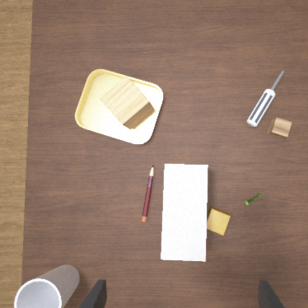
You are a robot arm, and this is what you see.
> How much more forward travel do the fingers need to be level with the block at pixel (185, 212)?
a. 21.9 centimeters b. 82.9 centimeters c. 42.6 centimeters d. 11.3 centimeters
a
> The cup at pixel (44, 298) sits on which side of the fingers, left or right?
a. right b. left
b
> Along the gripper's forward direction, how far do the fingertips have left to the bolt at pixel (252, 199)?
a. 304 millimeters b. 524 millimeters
a
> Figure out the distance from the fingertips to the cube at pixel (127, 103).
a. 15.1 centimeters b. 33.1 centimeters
b
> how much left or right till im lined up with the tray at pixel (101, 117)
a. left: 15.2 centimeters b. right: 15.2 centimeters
a
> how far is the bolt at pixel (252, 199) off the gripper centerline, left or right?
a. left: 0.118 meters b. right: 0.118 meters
b
